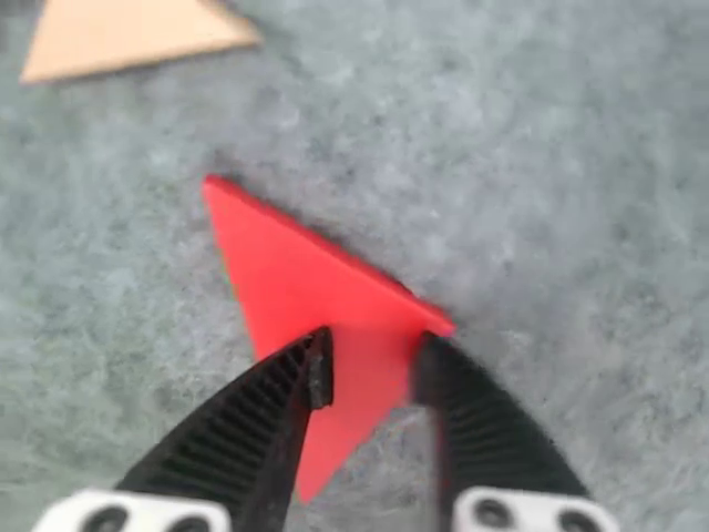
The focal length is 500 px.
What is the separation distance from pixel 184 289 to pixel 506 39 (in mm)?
88

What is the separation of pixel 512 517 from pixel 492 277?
0.193 feet

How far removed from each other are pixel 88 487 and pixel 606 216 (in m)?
0.156

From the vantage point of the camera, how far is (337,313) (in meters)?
0.116

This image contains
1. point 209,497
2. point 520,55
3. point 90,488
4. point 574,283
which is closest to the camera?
point 209,497

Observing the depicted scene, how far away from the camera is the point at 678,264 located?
12.1 centimetres

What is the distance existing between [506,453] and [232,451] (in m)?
0.048

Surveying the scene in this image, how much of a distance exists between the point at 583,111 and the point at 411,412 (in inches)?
3.36

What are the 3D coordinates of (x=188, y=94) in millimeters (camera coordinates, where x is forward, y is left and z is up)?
(100, 35, 34)

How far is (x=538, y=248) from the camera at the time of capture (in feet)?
0.385

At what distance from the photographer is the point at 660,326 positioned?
12.8 cm

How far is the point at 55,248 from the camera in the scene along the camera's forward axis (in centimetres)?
11.2

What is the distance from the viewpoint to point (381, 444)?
142 millimetres

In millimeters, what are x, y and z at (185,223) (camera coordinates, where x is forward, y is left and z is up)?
(111, 40, 10)

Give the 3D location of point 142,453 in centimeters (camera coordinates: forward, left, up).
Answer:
(13.9, 6.2, -5.2)

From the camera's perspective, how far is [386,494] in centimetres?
15.1

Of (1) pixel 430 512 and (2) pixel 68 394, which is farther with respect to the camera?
(1) pixel 430 512

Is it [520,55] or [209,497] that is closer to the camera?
[209,497]

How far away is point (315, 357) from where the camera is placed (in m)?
0.112

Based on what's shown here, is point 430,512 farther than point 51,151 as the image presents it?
Yes

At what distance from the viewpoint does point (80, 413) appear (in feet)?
0.431

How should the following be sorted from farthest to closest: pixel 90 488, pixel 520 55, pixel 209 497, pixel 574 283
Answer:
pixel 90 488
pixel 574 283
pixel 520 55
pixel 209 497

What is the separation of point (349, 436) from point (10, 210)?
9.6cm
